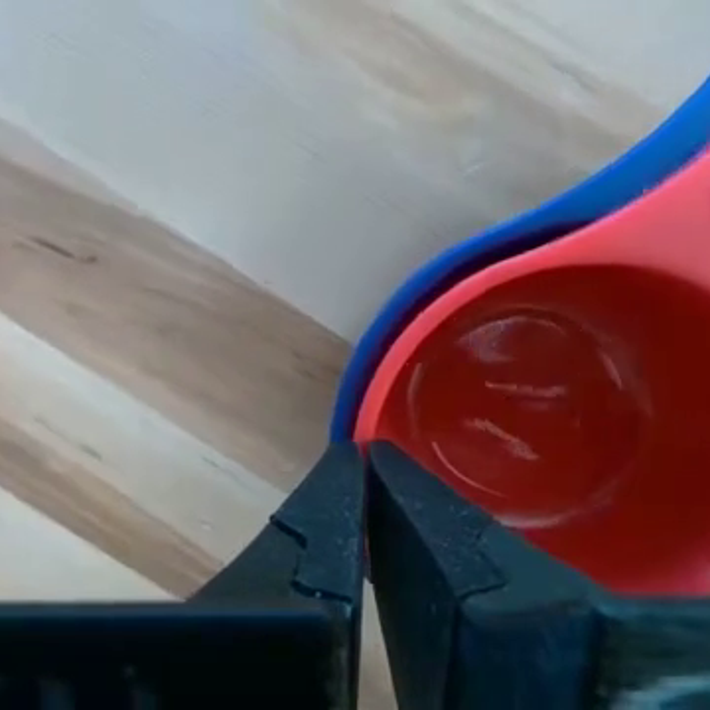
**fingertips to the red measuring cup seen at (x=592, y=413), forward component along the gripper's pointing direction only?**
4.2 cm

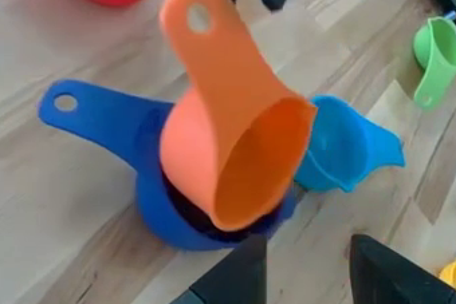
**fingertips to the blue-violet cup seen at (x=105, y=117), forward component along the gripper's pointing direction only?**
12.5 cm

